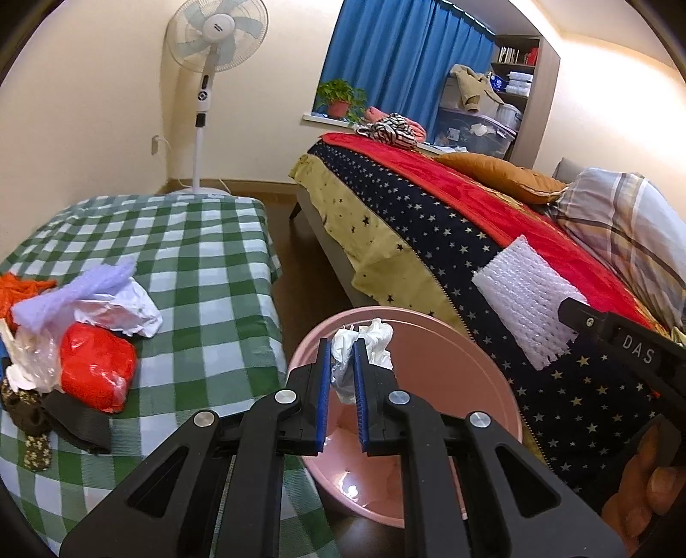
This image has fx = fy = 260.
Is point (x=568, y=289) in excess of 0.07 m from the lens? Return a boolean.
true
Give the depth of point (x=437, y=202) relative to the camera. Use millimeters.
about 377 mm
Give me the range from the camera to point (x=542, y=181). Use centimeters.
about 71.7 cm
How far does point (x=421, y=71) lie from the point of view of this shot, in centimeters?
about 174.2 cm
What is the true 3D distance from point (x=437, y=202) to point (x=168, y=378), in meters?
about 0.405 m
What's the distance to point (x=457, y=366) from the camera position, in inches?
about 12.1 in
